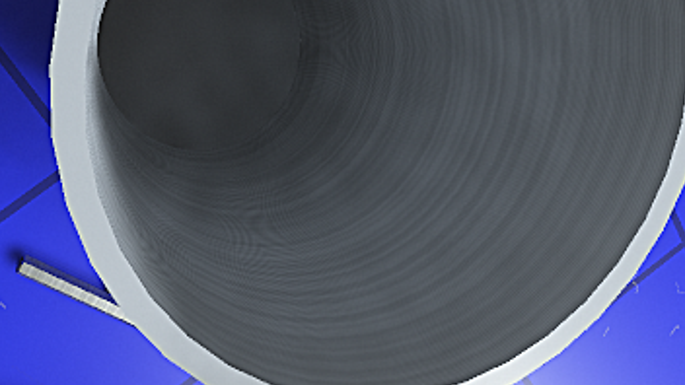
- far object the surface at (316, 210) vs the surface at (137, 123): surface at (137, 123)
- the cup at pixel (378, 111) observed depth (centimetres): 14.6
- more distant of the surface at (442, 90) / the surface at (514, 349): surface at (442, 90)
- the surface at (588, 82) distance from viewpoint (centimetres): 10.6
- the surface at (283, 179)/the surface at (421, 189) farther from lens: surface at (283, 179)
